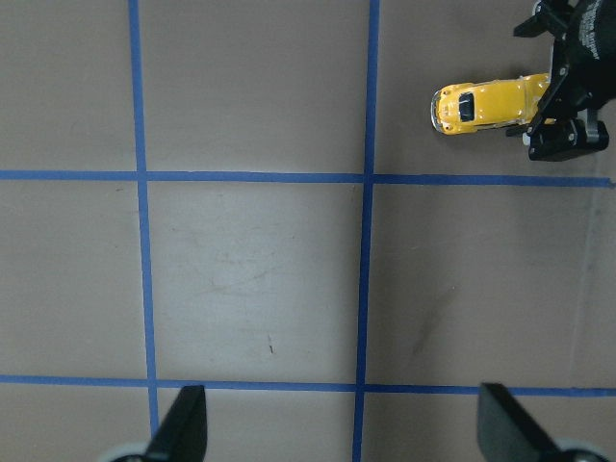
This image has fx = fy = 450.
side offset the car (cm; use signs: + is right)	12.7
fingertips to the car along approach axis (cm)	25.6
